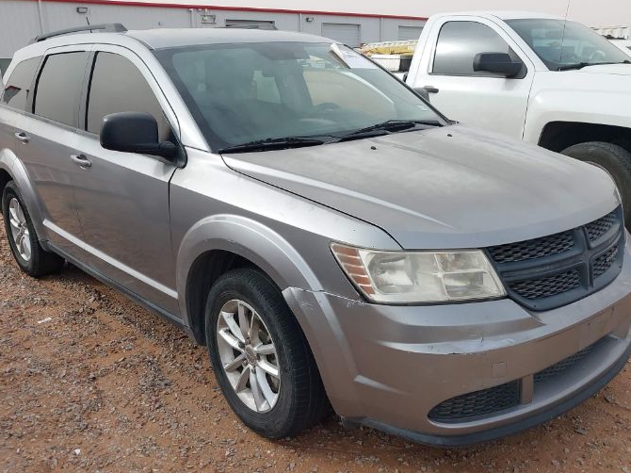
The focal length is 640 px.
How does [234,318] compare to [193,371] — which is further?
[193,371]

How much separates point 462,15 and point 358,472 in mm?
5116

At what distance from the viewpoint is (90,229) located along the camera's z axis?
3.84m

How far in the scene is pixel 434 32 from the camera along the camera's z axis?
6.71m

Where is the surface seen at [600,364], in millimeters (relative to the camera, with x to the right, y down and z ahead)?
(1186, 532, 2681)

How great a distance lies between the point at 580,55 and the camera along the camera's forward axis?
610 centimetres

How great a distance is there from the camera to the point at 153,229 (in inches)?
127

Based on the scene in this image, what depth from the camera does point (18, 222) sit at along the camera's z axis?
5.09m

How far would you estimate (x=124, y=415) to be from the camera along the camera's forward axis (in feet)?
10.3

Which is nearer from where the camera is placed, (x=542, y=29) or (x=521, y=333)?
(x=521, y=333)

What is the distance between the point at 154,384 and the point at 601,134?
433 cm

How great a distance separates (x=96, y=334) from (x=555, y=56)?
465cm

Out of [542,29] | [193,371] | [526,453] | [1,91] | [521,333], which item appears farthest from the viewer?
[542,29]

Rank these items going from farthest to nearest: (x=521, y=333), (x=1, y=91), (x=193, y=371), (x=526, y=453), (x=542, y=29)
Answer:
(x=542, y=29) > (x=1, y=91) > (x=193, y=371) > (x=526, y=453) > (x=521, y=333)

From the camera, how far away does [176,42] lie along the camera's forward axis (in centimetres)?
354

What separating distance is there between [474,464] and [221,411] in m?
1.23

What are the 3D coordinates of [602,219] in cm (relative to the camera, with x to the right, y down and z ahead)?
(120, -7, 272)

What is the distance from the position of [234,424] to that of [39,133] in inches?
98.0

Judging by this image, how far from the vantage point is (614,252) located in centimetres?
284

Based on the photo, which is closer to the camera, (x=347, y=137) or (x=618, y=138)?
(x=347, y=137)

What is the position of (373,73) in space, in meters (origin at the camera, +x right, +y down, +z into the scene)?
(0.36, -1.01, 4.05)

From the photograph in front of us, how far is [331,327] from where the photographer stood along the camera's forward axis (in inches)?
92.7

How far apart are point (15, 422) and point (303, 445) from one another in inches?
56.3
